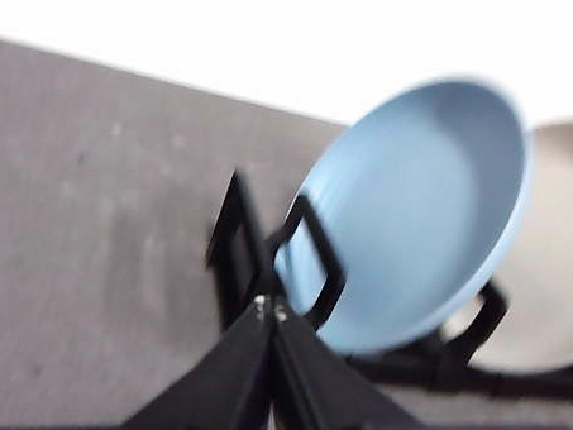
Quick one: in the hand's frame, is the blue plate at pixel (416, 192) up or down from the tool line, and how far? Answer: Down 2.5 inches
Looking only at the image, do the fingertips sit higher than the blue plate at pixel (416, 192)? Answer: No
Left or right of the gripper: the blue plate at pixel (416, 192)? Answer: Right
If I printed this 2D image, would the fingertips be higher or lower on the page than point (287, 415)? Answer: Higher
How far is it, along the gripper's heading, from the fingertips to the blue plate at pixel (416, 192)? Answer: 10.4 inches
